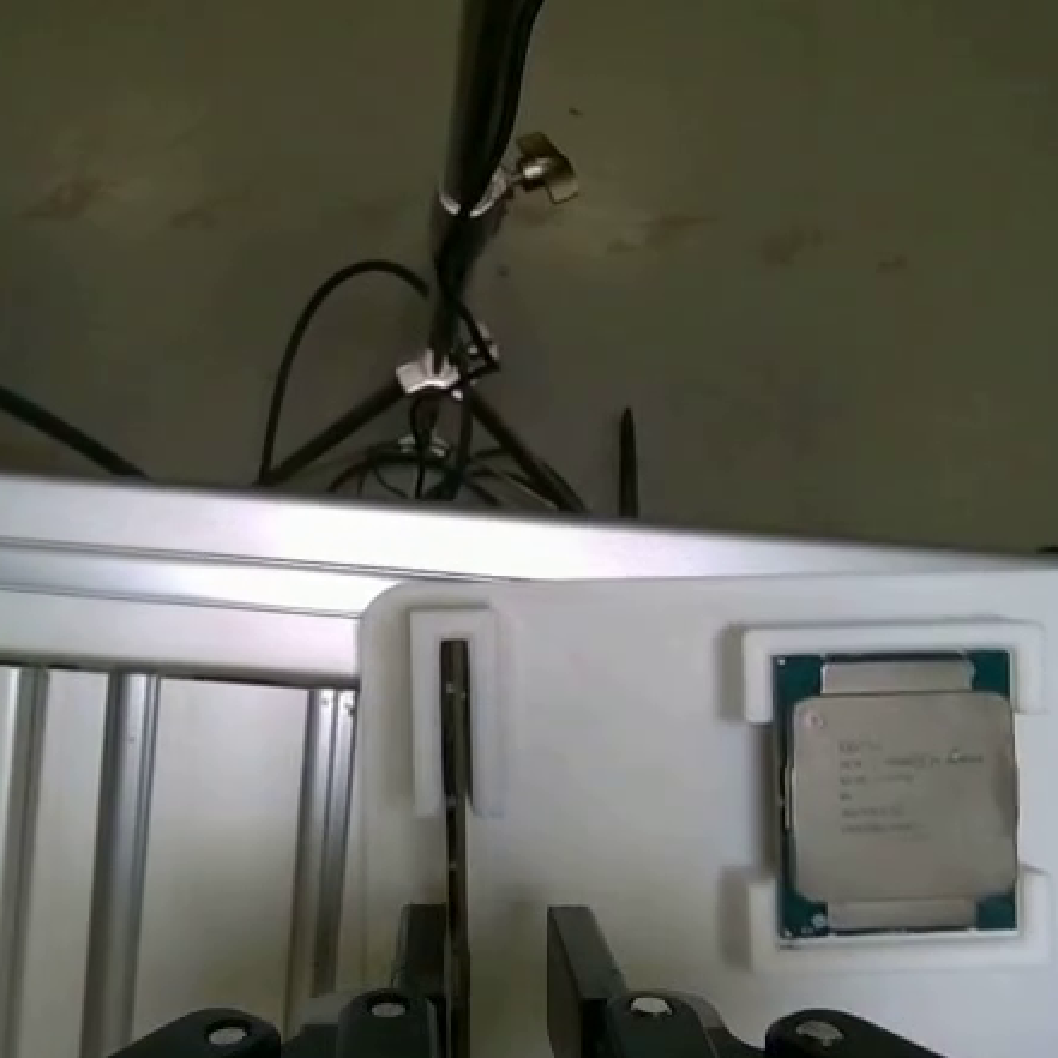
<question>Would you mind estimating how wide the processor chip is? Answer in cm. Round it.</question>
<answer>4</answer>
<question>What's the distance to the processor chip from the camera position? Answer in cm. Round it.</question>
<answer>17</answer>
